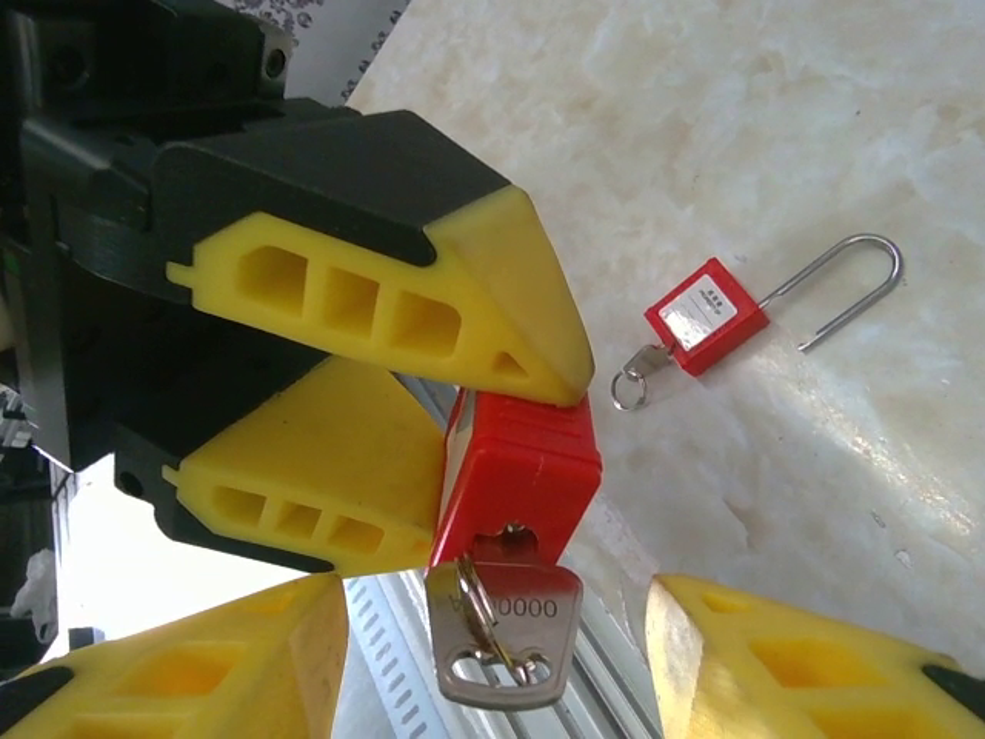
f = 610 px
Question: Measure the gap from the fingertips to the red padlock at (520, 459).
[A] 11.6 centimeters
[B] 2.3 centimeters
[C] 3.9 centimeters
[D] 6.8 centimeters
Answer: B

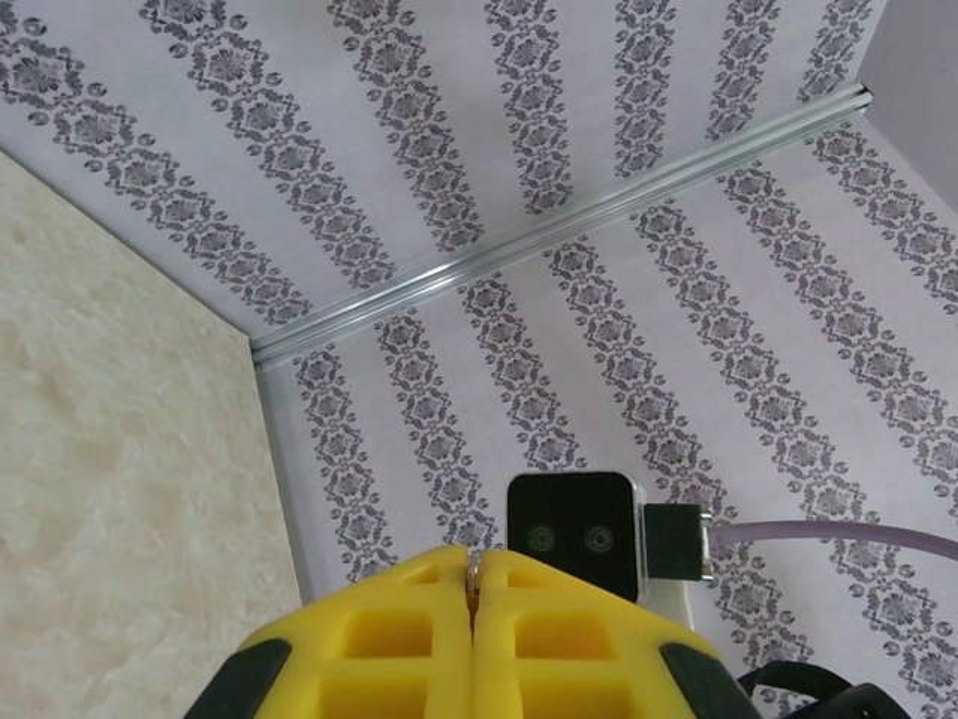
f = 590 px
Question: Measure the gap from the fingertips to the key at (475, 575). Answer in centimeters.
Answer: 1.4 centimeters

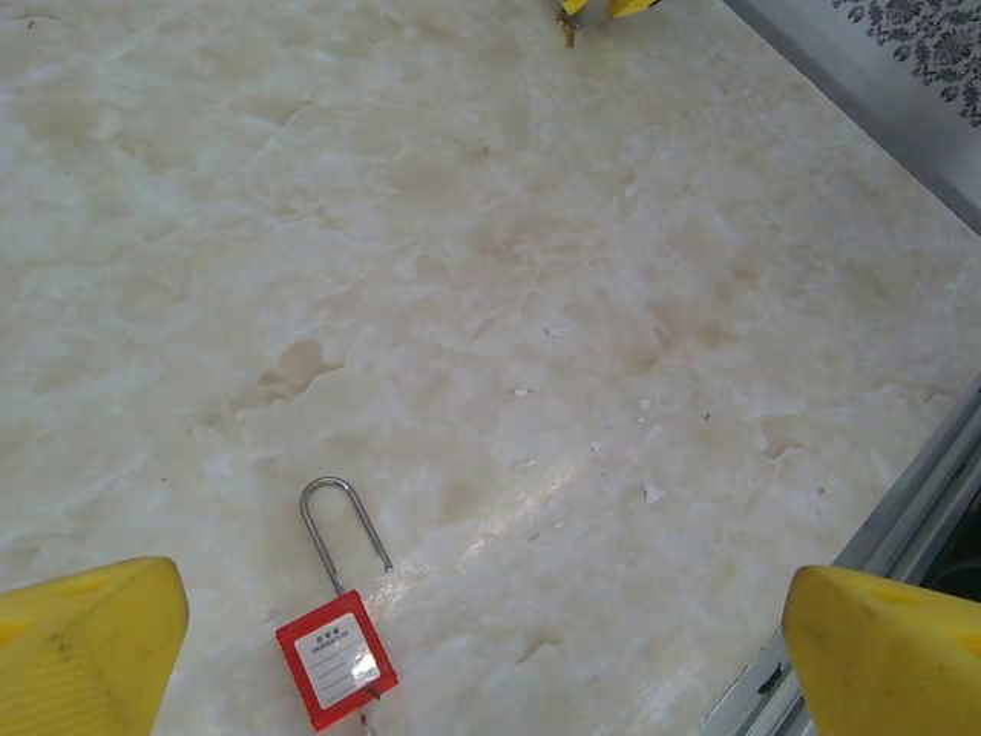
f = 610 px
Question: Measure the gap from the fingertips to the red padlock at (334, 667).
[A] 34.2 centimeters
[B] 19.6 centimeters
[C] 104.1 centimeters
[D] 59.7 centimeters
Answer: B

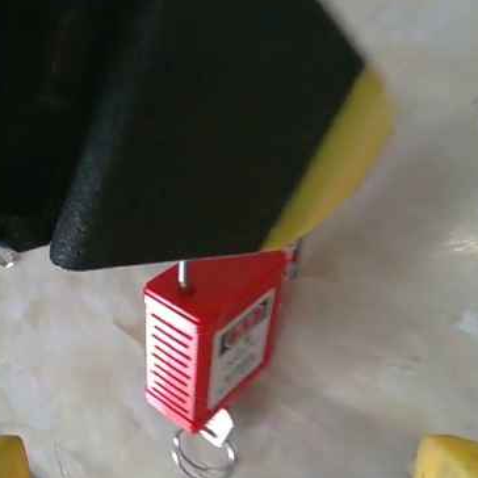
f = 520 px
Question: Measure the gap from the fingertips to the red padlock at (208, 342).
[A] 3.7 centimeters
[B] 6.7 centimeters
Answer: A

